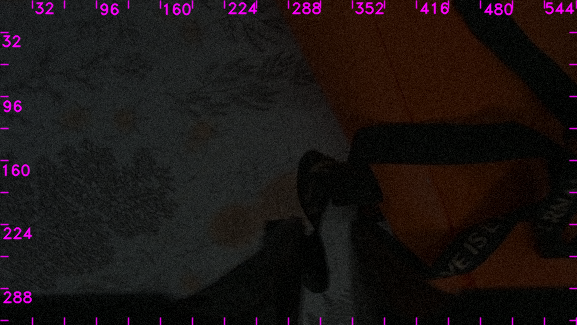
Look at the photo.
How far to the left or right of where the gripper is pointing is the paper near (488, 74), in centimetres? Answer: right: 10.0
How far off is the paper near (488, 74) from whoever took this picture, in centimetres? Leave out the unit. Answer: 24.4
